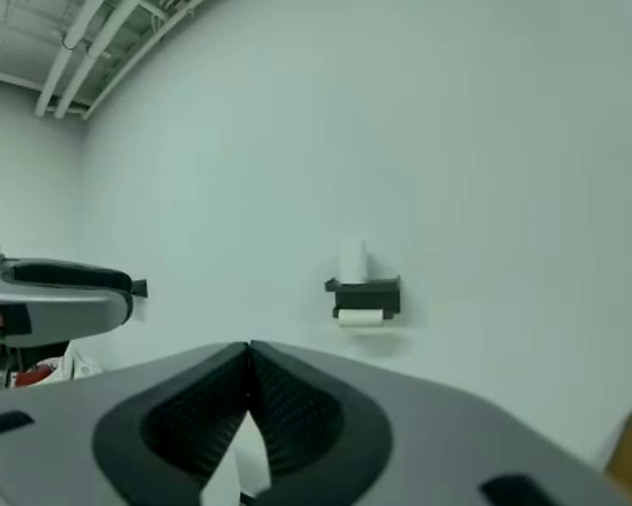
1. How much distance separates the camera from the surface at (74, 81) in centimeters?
86.5
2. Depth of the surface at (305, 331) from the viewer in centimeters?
70.5
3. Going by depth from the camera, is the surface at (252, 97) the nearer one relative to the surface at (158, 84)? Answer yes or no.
Yes.
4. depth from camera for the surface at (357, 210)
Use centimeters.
64.1
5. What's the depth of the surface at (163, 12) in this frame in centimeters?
74.1
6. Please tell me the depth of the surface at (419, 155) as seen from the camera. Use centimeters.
57.9
